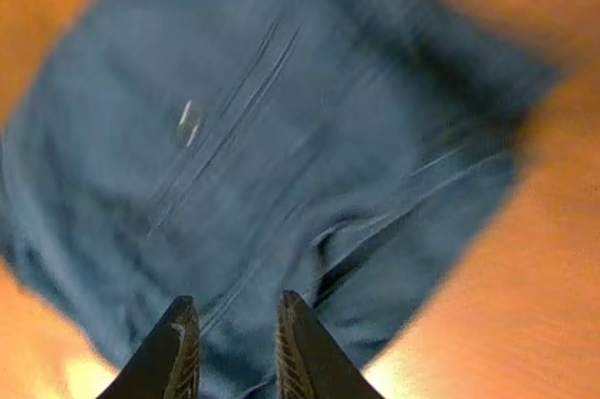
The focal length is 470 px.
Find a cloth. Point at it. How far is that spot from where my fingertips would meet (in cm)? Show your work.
Where the fingertips would meet: at (233, 331), depth: about 9.5 cm
Cloth: at (253, 149), depth: about 25.9 cm
Forward = object depth - fingertip depth = 25.9 - 9.5 = 16.4 cm
Right of the fingertips: about 1.1 cm
Down from the fingertips: about -4.1 cm
Total distance = sqrt(forward^2 + right^2 + down^2) = sqrt(16.4^2 + 1.1^2 + (-4.1)^2) = 16.9 cm
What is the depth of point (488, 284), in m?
0.230
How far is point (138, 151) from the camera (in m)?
0.274
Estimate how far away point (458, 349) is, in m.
0.231
